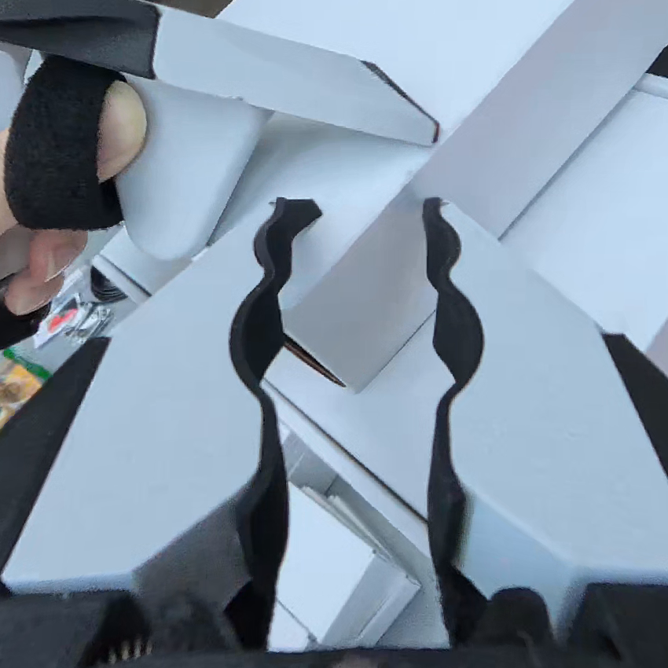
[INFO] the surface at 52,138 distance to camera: 140 millimeters
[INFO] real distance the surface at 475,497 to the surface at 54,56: 134 millimeters
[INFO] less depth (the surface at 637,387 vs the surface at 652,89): the surface at 637,387
